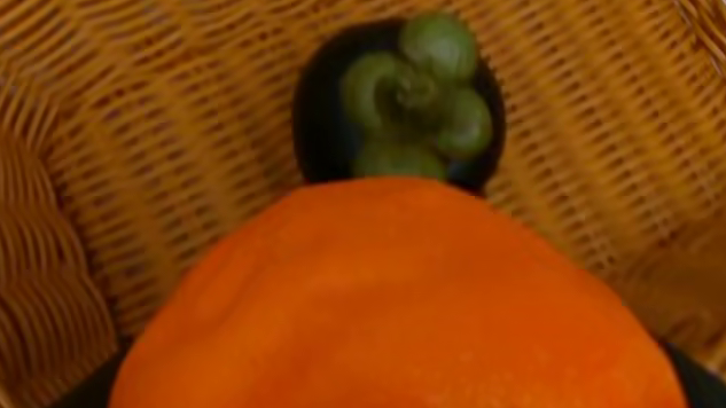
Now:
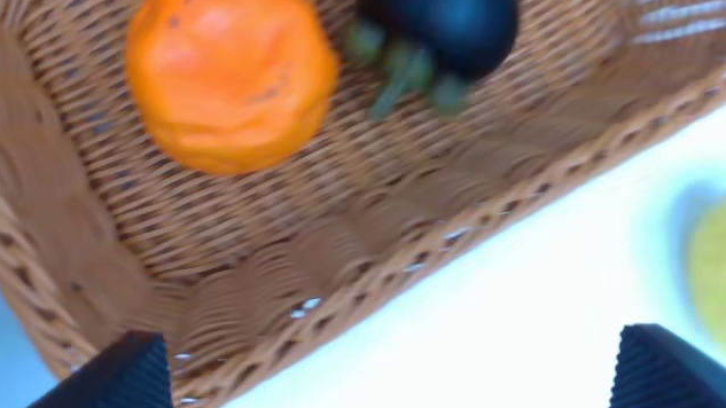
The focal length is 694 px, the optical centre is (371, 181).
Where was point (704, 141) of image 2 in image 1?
out of view
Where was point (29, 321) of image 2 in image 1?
out of view
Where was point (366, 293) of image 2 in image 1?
out of view
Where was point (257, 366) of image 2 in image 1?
out of view
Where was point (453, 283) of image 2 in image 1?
out of view
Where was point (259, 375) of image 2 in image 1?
out of view
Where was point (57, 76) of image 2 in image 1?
[88, 203]
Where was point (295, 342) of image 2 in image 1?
out of view
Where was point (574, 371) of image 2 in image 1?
out of view
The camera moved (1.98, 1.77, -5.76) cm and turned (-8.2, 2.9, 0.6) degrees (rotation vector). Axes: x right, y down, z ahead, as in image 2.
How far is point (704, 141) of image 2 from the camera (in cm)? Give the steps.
In image 1: out of view, so can't triangulate
Depth by eye ≈ 34.4 cm
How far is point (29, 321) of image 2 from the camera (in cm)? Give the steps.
In image 1: out of view, so can't triangulate
Depth by eye ≈ 20.8 cm
